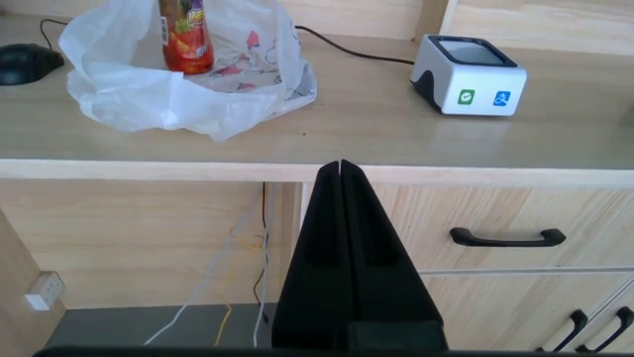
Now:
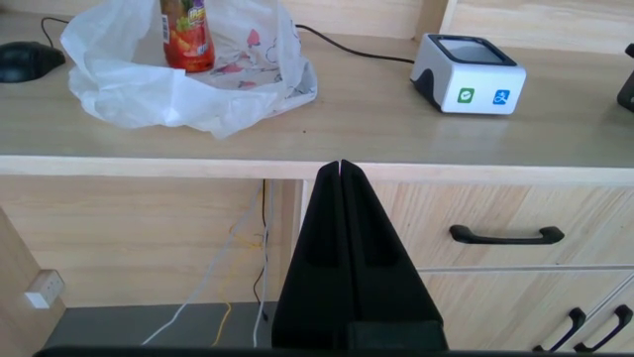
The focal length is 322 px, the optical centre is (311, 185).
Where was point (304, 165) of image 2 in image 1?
[304, 167]
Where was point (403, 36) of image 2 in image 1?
[403, 37]
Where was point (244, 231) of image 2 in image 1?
[244, 232]
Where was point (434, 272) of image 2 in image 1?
[435, 274]
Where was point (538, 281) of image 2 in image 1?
[539, 283]
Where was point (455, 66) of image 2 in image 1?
[455, 68]
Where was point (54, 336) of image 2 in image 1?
[55, 337]
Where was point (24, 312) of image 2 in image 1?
[24, 314]
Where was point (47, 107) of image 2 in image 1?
[45, 110]
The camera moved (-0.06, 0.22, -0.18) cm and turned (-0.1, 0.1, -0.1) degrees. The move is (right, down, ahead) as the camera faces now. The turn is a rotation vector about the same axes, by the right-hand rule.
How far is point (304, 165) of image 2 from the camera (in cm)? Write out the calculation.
In image 1: (304, 167)
Lens distortion: small
Corrected for the turn = (304, 167) rotated by (0.1, -0.1, 0.1) degrees = (303, 166)
Shift in x = 303 - 304 = -1 px, too small to triangulate
Depth ≈ 27.7 cm
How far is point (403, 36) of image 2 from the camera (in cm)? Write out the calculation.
In image 1: (403, 37)
Lens distortion: small
Corrected for the turn = (403, 37) rotated by (0.1, -0.1, 0.1) degrees = (403, 37)
Shift in y = 37 - 36 = 1 px, too small to triangulate
Depth ≈ 64.4 cm
